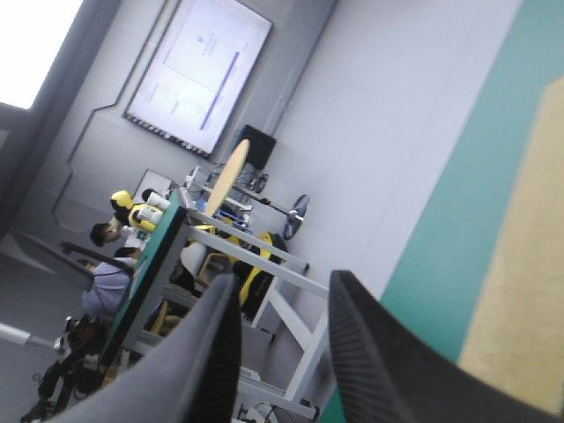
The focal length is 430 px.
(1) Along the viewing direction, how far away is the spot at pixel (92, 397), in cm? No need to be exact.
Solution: roughly 6 cm
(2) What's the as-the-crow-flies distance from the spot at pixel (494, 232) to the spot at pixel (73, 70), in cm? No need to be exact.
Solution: roughly 480 cm
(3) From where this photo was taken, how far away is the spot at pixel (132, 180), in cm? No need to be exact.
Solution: roughly 477 cm
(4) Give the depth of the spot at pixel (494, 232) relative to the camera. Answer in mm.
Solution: roughly 530 mm
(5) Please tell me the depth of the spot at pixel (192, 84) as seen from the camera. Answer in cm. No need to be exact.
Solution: roughly 465 cm
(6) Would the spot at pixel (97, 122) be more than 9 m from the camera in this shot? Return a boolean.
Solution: false
